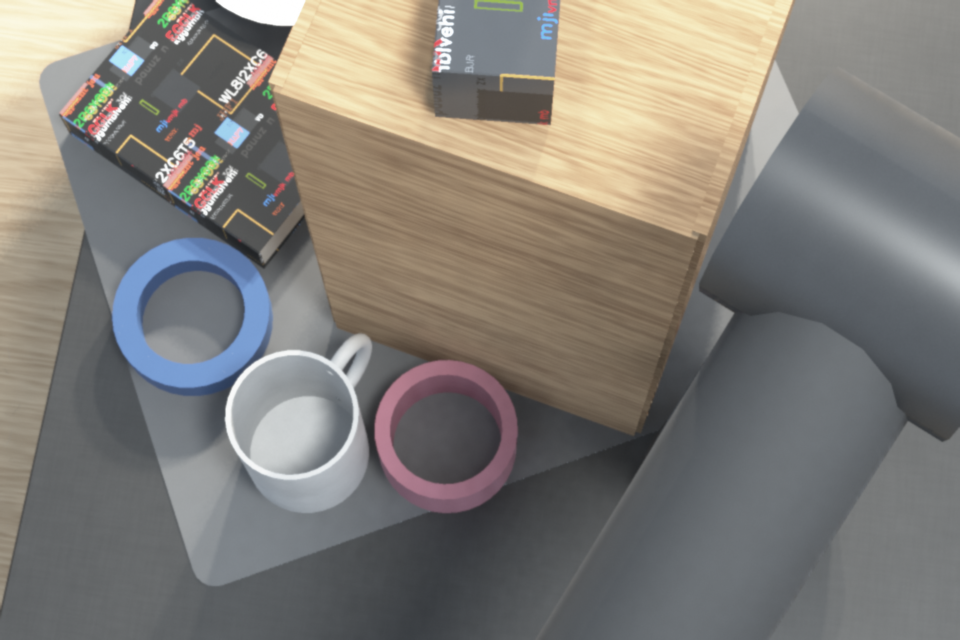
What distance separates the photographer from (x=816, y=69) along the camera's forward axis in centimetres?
140.0

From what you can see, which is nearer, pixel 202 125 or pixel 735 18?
pixel 735 18

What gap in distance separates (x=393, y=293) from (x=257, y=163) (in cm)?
19.4

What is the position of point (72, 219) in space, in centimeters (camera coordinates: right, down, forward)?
(-46.6, -11.5, 215.9)

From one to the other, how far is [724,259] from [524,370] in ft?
1.806

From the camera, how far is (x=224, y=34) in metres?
1.370

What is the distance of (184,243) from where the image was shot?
1336 mm

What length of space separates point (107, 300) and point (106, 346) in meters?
0.034

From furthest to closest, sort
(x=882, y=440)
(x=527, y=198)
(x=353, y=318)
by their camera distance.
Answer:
(x=353, y=318) > (x=527, y=198) > (x=882, y=440)

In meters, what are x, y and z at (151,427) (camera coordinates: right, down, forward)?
(-0.230, 0.075, 1.322)

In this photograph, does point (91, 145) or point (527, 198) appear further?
point (91, 145)

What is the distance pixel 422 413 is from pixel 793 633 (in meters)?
0.296

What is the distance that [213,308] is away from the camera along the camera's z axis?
1347mm

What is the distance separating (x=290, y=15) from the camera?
1.394 meters

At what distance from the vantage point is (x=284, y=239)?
136.1 centimetres

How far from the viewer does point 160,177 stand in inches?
52.69

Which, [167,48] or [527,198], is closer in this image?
[527,198]

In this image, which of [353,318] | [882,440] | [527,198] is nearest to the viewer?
[882,440]

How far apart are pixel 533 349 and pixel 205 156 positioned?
299 millimetres

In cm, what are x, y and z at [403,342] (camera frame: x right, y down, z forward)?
(-5.3, 1.6, 131.2)

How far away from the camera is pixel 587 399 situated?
50.14 inches

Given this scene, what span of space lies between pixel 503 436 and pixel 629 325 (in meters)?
0.210

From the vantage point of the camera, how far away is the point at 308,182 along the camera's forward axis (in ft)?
3.473
